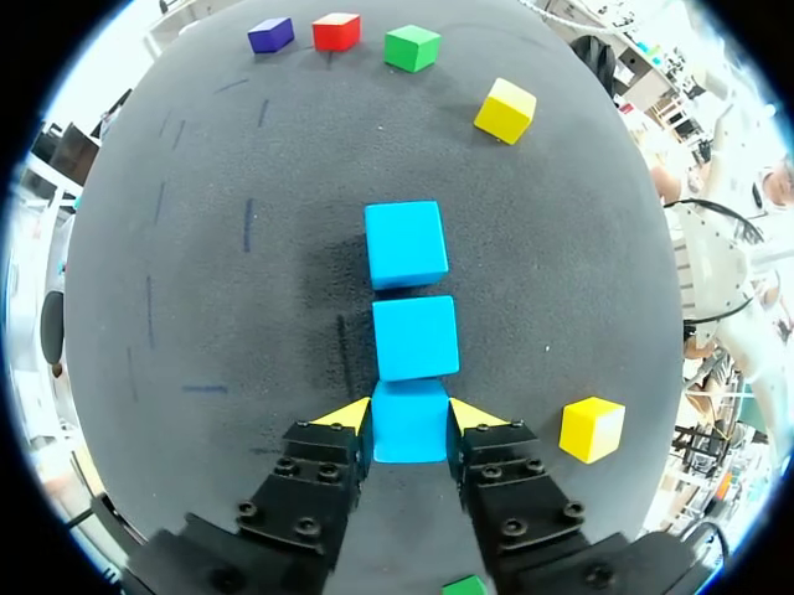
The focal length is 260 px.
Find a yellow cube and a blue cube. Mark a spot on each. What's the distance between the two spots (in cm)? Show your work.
Yellow cube: at (505, 114), depth: about 12.0 cm
Blue cube: at (406, 248), depth: about 9.7 cm
Gap in the image plane: about 11.1 cm
Depth gap = 12.0 - 9.7 = 2.3 cm
Distance = sqrt(gap in the image plane^2 + depth gap^2) = sqrt(11.1^2 + 2.3^2) = 11.3 cm
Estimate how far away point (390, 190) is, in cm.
12.9
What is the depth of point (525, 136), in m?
0.15
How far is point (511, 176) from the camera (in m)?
0.14
